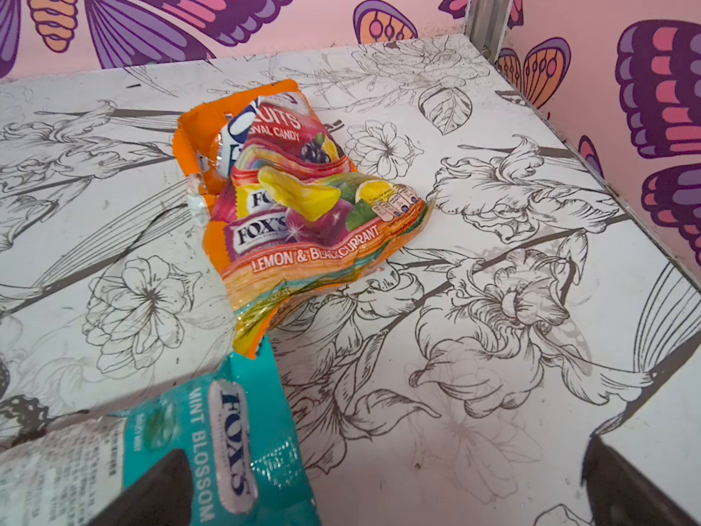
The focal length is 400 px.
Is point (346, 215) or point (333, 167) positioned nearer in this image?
point (346, 215)

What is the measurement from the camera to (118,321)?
212mm

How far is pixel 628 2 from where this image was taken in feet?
0.906

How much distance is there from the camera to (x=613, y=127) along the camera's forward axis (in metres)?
0.314

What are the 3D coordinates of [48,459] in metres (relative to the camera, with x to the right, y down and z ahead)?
(-0.097, 0.059, 0.143)

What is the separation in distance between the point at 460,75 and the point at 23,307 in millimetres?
351

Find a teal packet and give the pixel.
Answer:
[198,499]

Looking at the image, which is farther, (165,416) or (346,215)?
(346,215)

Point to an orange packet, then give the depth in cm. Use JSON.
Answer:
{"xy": [302, 206], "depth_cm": 19.9}

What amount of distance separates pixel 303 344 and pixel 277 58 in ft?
0.913

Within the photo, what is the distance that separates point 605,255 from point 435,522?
17.4cm

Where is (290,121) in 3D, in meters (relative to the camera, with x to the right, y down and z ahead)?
(-0.032, -0.074, 0.224)

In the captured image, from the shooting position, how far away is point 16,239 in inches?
9.69

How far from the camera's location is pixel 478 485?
162mm

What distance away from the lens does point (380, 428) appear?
0.176 meters

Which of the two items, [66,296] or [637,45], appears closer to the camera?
[66,296]

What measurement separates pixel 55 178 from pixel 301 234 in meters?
0.199

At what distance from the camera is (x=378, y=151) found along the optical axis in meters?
0.291

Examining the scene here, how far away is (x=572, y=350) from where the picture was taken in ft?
0.639
